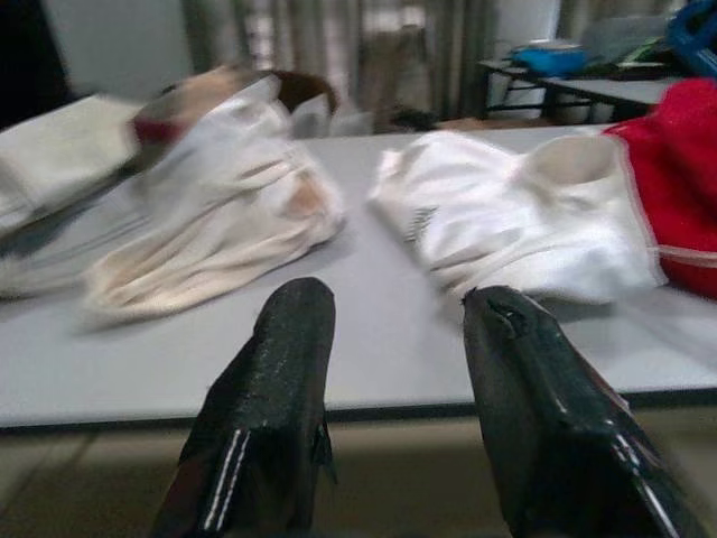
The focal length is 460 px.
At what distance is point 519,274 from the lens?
296mm

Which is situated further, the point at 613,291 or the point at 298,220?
the point at 298,220

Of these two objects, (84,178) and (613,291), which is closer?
(613,291)

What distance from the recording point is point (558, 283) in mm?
286

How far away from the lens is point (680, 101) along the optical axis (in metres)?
0.42

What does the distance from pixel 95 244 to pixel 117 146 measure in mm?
90

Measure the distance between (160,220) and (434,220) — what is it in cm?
23.8

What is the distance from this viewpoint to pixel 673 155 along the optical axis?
389mm

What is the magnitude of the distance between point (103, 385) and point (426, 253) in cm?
26.0

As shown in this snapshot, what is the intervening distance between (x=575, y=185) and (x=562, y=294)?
0.21 m

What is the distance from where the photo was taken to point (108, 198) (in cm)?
40.8

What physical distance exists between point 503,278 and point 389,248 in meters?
0.15

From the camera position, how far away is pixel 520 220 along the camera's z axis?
38.7 centimetres

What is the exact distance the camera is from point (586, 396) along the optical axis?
0.06 meters

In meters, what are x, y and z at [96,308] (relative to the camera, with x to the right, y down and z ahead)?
(-0.189, 0.029, 0.325)

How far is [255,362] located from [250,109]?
0.39 metres

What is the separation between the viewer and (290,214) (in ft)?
1.32

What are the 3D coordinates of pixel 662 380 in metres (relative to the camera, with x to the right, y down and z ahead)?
(0.176, 0.066, 0.268)

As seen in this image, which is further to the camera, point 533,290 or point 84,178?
point 84,178

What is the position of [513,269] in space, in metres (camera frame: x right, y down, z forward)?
(0.099, 0.001, 0.301)

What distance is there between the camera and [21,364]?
0.30 meters
